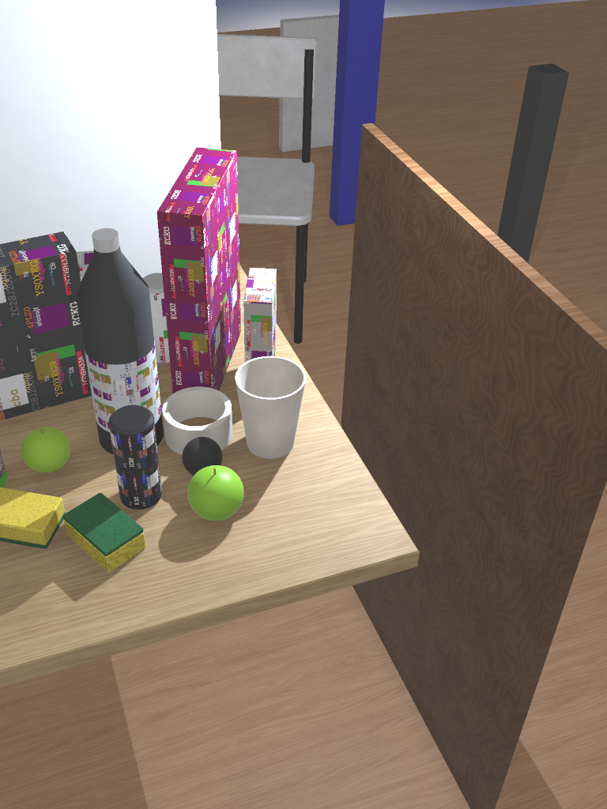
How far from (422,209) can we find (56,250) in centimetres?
57.0

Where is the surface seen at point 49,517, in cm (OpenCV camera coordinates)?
(-30.4, 13.6, 105.3)

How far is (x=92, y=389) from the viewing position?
1135 millimetres

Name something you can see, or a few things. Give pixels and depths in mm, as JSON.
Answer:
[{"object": "can", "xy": [136, 457], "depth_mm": 1048}, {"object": "cup", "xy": [270, 414], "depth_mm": 1125}]

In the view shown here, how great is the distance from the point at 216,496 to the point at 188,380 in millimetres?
239

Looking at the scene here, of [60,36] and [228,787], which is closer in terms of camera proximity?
[60,36]

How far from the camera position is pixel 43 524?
104.4 centimetres

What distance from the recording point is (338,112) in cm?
327.4

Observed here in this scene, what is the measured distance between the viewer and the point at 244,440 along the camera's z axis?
3.989 ft

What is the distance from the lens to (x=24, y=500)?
1.073 m

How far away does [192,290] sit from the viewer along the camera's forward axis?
1.142 m

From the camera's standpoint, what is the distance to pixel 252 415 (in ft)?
3.727

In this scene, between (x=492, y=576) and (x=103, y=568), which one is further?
(x=492, y=576)

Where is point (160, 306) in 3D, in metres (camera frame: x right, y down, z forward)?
(-0.208, -0.143, 1.276)

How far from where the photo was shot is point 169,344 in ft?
3.948

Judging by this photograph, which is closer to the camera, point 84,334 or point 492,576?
point 84,334

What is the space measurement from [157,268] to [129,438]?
2.370 feet

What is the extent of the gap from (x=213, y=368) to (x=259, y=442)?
0.465 ft
